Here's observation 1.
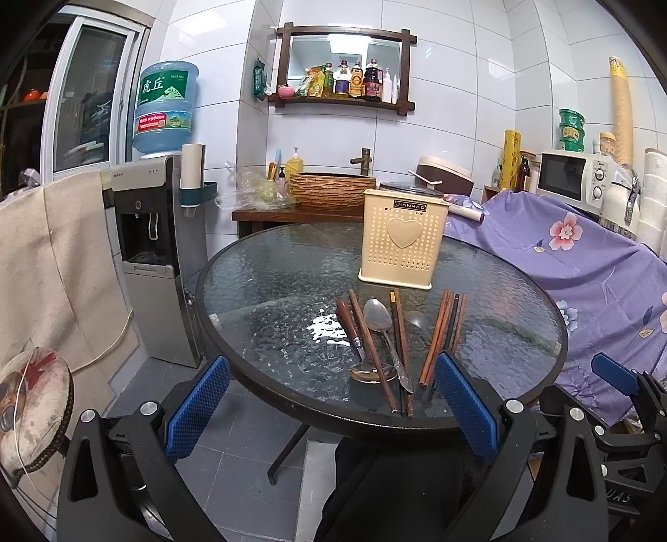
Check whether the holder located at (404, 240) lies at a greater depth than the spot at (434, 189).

no

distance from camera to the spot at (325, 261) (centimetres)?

53

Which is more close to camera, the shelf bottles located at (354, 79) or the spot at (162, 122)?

spot at (162, 122)

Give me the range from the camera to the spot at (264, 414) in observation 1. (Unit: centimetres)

89

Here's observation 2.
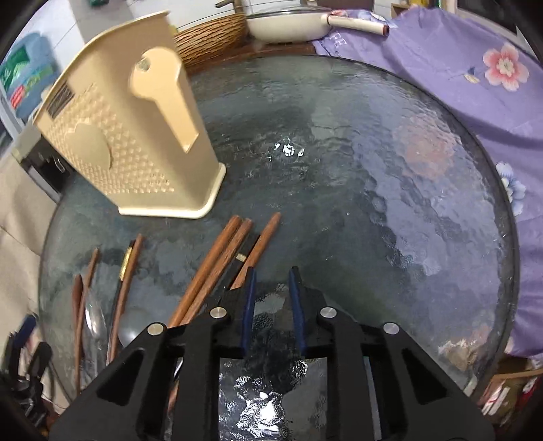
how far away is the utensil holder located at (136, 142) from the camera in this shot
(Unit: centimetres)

10

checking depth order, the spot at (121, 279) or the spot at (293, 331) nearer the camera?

spot at (293, 331)

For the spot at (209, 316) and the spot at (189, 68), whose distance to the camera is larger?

spot at (189, 68)

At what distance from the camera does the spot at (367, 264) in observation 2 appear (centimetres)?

13

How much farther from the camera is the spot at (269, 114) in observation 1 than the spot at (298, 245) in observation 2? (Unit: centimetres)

103

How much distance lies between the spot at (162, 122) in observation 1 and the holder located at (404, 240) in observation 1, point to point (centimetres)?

94

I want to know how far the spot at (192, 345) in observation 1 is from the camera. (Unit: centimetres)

101

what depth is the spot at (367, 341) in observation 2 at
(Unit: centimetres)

6

